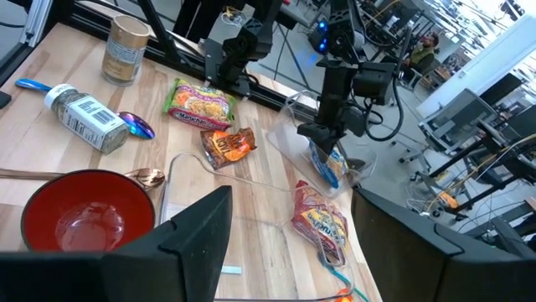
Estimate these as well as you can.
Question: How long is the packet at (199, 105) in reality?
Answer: 0.134 m

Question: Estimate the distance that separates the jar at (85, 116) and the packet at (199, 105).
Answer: 0.212 m

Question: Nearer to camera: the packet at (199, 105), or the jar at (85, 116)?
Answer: The jar

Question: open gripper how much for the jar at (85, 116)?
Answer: 0.054 m

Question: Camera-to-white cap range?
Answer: 0.379 m

